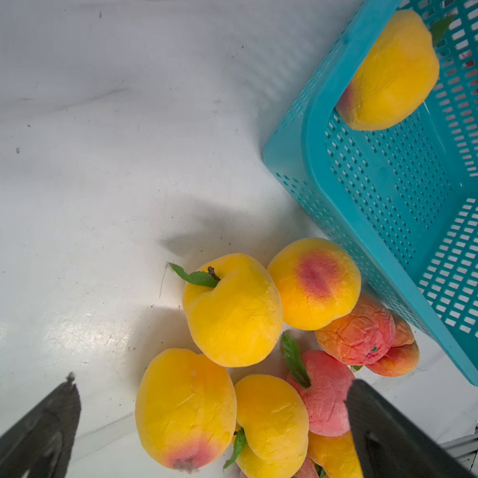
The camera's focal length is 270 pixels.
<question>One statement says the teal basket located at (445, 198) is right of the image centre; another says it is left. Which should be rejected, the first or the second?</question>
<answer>the second</answer>
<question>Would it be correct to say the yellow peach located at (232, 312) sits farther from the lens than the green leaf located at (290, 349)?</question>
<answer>no</answer>
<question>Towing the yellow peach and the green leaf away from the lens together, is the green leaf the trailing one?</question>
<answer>no</answer>
